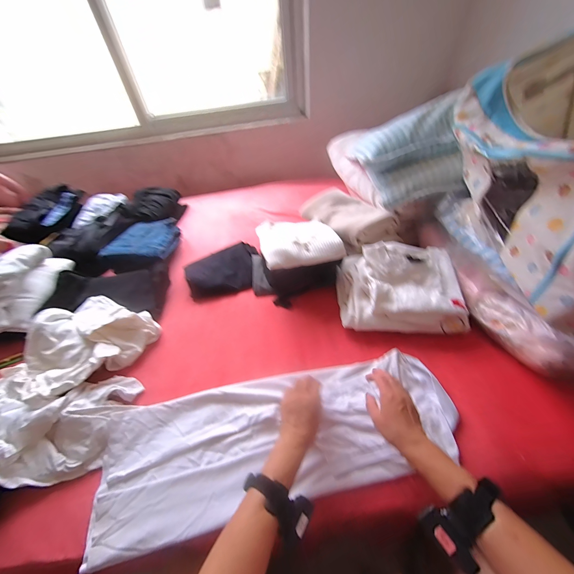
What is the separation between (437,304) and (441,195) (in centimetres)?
34.8

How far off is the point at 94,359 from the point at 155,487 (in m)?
0.313

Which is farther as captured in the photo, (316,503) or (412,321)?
(412,321)

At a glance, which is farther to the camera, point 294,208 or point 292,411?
point 294,208

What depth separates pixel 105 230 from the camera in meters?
1.012

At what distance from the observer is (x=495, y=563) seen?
0.977ft

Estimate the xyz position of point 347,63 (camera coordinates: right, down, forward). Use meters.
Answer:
(0.279, -1.031, 1.167)

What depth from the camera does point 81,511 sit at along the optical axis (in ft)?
1.582

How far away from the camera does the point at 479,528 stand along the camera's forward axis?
31.8 centimetres

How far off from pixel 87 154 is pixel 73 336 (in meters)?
1.250

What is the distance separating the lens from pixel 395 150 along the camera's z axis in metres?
0.775

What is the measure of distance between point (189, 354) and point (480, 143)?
2.773ft

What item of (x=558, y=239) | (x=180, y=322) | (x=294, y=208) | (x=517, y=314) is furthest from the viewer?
(x=294, y=208)

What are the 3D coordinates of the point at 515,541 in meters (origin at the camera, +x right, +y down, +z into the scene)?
(0.263, 0.293, 0.291)

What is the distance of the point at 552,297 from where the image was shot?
457 millimetres

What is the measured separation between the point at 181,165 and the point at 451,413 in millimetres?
1576

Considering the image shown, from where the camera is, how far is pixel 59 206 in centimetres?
106.3

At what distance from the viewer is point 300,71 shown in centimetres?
119.8

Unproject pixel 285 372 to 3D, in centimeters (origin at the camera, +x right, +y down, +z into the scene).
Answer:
(-0.4, 21.3, 63.0)

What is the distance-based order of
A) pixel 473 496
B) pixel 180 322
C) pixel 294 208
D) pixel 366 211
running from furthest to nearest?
pixel 294 208, pixel 366 211, pixel 180 322, pixel 473 496

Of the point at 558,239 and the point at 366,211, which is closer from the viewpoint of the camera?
the point at 558,239

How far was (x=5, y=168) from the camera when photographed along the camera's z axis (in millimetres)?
1291

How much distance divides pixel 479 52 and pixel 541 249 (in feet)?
3.749
